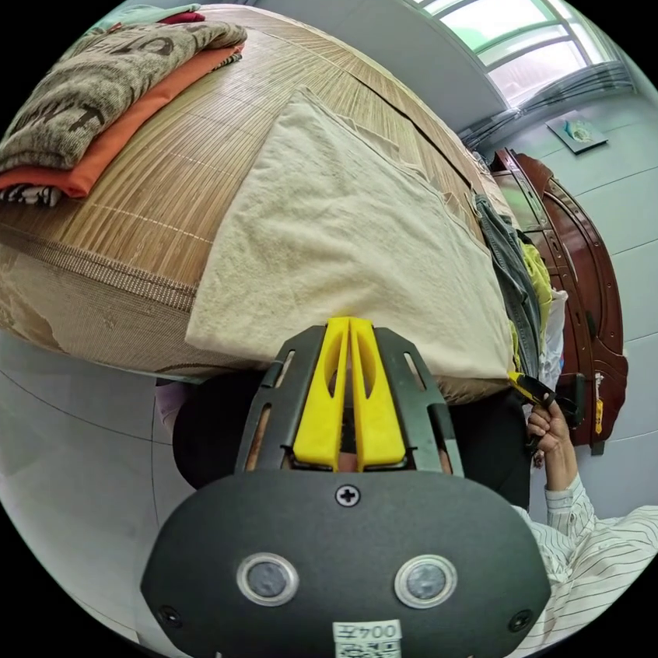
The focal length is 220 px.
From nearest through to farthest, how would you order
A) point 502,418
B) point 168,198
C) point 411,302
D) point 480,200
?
point 168,198, point 411,302, point 502,418, point 480,200

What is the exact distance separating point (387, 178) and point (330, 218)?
18.7 cm

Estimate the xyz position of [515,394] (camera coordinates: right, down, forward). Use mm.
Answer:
(554, 203, 493)

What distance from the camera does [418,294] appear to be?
0.260 meters

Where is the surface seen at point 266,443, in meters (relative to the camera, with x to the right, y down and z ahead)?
(-0.021, 0.037, 0.064)

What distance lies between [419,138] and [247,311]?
2.729ft

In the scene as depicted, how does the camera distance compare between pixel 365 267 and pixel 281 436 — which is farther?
pixel 365 267

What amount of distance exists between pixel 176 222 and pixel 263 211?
0.228 feet

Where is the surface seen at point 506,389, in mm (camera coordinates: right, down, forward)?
(513, 180, 494)

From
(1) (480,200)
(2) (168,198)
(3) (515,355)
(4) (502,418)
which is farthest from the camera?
(1) (480,200)

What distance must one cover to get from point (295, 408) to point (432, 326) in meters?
0.241

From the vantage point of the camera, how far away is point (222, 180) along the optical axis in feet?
0.519

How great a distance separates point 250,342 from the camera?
138mm

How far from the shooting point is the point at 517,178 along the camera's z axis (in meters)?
1.163

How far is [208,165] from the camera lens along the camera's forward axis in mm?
151

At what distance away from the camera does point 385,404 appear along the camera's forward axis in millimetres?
76

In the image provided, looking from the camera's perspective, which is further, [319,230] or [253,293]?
[319,230]

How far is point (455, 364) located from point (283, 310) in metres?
0.243

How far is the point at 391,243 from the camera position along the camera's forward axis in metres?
0.252

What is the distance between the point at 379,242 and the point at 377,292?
0.070 metres

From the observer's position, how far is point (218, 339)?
0.126 metres

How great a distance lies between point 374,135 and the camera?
326 mm
